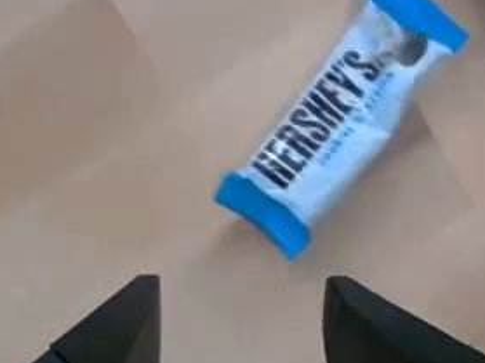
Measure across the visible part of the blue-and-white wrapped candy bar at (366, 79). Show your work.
Physical span ≈ 9.1 cm
Endpoints: (254, 224), (428, 1)
Apparent span = √((428 - 254)² + (224 - 1)²) = 283 px
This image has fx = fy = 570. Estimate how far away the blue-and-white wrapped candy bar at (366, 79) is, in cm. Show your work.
Distance from the camera = focal length × physical span / apparent span = 570 × 9.1 / 283 = 18.3 cm
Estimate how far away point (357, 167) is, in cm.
18.3
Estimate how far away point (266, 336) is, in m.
0.200
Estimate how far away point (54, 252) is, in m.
0.189
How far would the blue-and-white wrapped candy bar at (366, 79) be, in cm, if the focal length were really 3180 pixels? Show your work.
Distance from the camera = focal length × physical span / apparent span = 3180 × 9.1 / 283 = 102.3 cm
